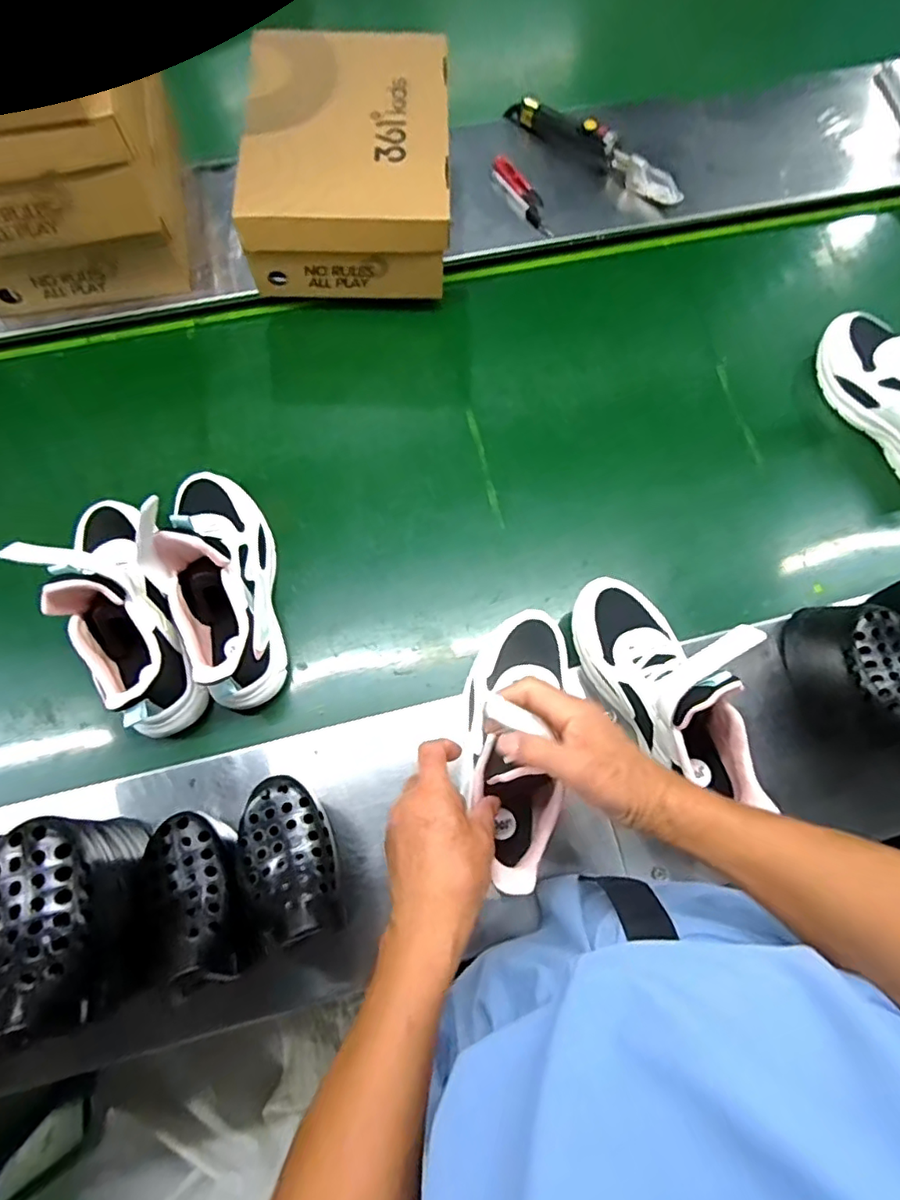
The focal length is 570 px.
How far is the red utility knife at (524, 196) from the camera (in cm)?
79.9
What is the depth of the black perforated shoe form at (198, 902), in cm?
44.0
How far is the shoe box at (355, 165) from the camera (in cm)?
72.2
